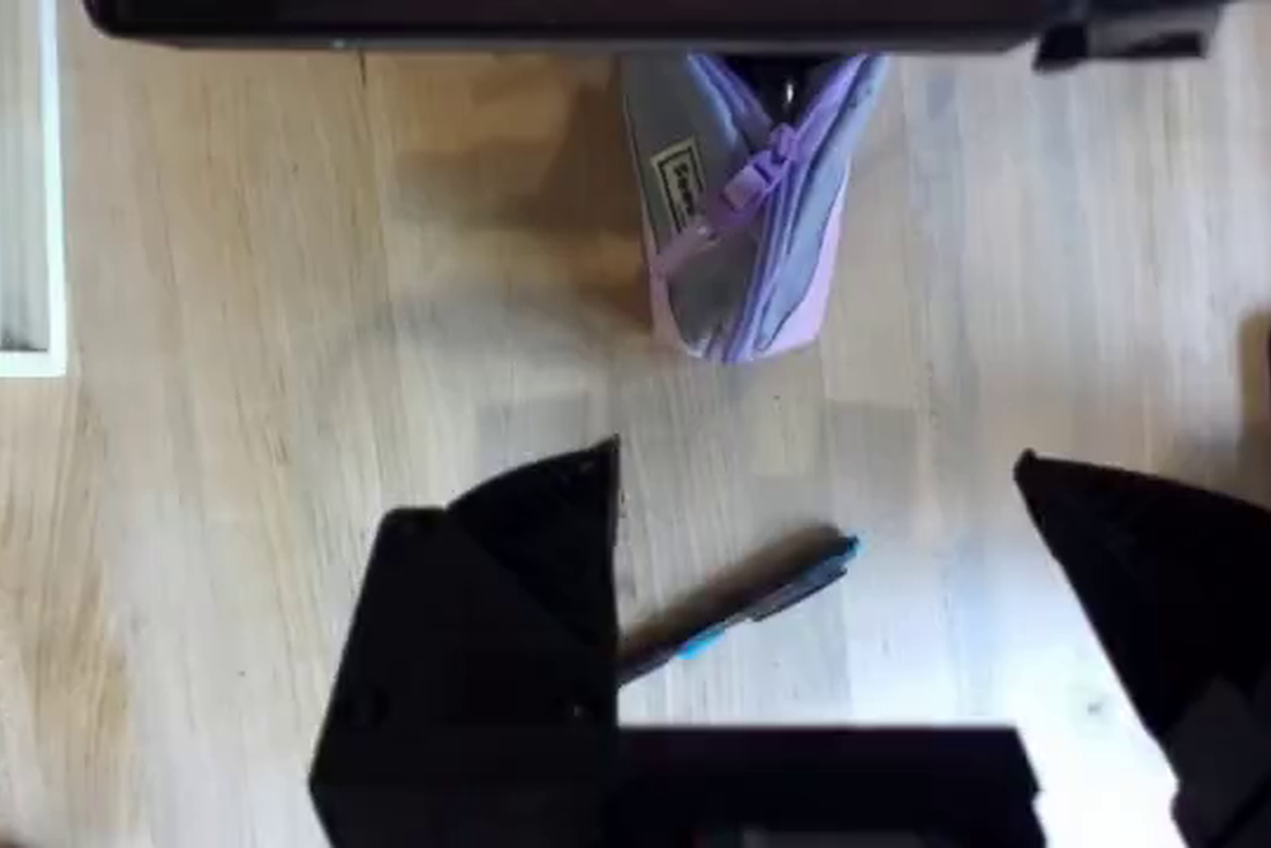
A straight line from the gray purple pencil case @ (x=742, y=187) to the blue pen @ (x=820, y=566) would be 17.6 centimetres long.
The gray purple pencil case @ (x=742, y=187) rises 10.1 centimetres from the table.
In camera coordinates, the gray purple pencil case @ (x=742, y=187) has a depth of 28.0 centimetres.
